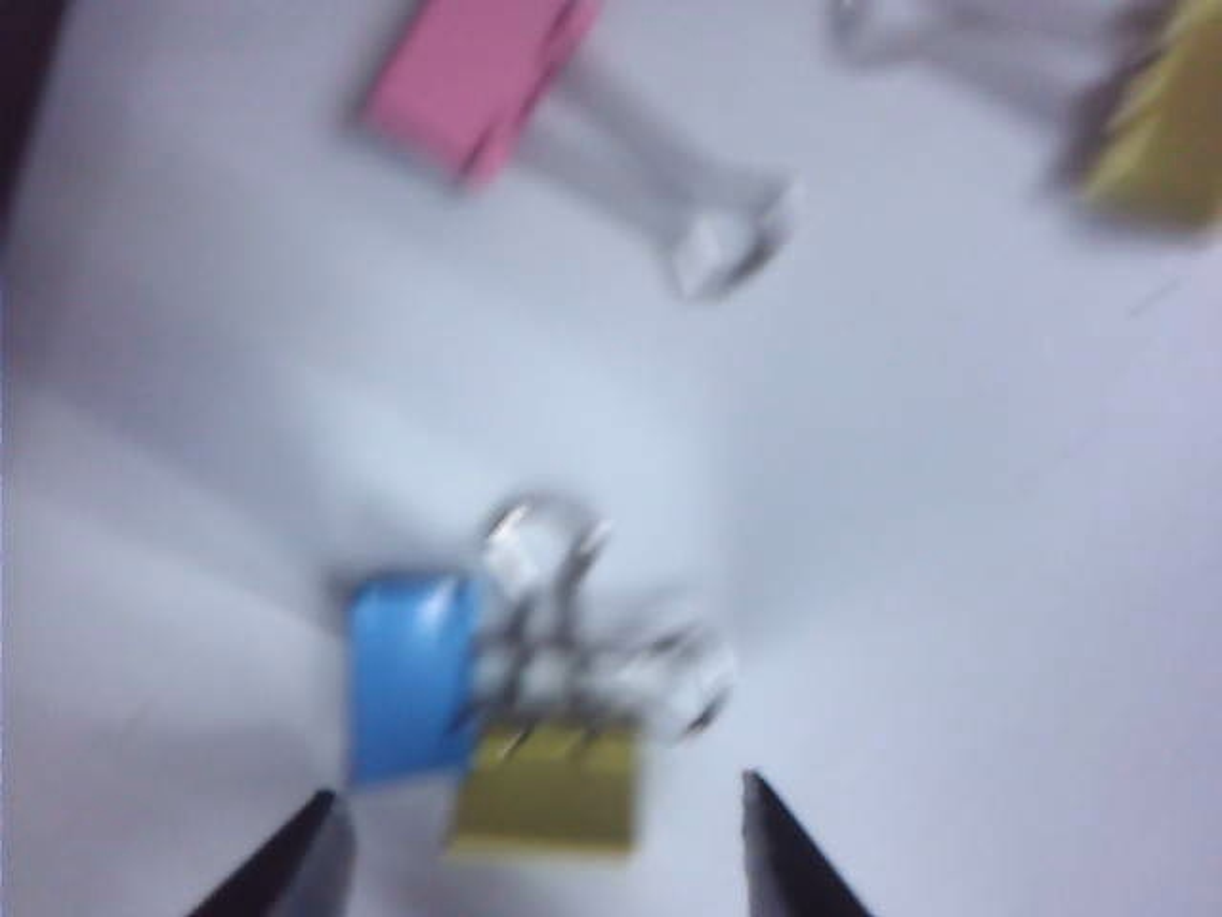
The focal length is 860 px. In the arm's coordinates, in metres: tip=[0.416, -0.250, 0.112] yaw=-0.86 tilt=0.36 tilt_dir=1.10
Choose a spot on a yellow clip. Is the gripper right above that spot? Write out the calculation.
Yellow clip: at (548, 788)
Going straight down, the gripper lands at: (586, 704)
Offset right in the picture ≈ -0.004 m
Offset up in the picture ≈ -0.009 m
Picture right, in the arm's axes = (cos(yaw), sin(yaw)) = (cos(-0.86), sin(-0.86)) = (0.652, -0.758)
Picture up, in the arm's axes = (-sin(yaw), cos(yaw)) = (0.758, 0.652)
Move = offset right × picture right + offset up × picture up = -0.004 × (0.652, -0.758) + (-0.009) × (0.758, 0.652) = (-0.009, -0.003) m
Target = tip + move = (0.416, -0.250) + (-0.009, -0.003) = (0.407, -0.253) m
Length of the move = √((-0.009)² + (-0.003)²) = 0.009 m
Lined up (within 0.02 m)? 0.009 < 0.02, so yes
